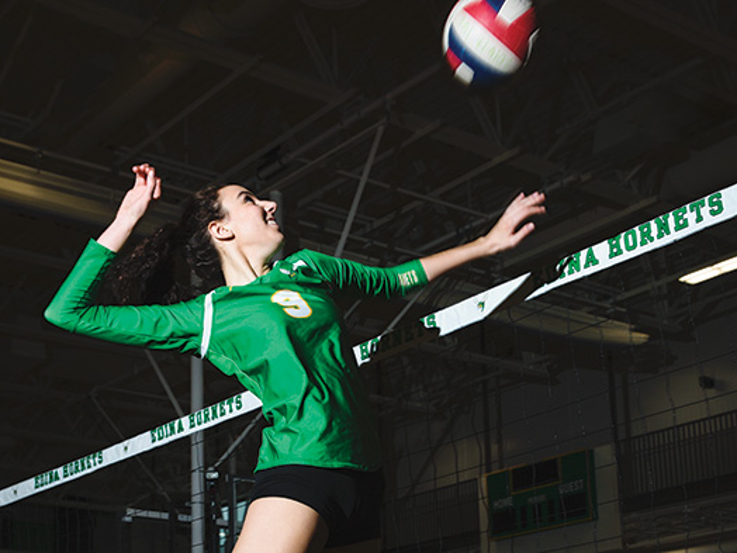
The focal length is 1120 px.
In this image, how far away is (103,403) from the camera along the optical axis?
67.5 ft

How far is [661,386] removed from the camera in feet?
63.6

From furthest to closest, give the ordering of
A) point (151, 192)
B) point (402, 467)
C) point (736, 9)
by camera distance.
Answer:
1. point (402, 467)
2. point (736, 9)
3. point (151, 192)

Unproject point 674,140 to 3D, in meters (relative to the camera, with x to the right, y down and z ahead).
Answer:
(3.56, -1.59, 13.10)

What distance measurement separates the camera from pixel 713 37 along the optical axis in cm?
1046

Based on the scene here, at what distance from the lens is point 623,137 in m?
12.7

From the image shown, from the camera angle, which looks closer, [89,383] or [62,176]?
[62,176]

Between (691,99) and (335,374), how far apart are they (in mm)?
10479

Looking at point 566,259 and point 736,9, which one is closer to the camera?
point 566,259

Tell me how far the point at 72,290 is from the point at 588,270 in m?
1.94

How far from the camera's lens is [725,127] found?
43.0ft

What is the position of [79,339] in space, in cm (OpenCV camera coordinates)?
(-466, 102, 1785)

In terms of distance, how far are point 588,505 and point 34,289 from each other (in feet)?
28.4

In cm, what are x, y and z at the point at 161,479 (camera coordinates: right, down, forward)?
(-450, 440, 2411)

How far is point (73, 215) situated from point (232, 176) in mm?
2256

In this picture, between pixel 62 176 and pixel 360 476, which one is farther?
pixel 62 176

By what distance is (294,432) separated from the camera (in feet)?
9.29

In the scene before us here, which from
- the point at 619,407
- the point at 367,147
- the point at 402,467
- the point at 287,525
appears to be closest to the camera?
the point at 287,525

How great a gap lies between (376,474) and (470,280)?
43.9ft

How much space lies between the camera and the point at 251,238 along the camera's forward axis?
3.29 m

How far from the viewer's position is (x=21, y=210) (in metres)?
11.4

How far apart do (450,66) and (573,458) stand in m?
12.4

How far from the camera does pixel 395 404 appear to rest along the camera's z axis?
19.6m
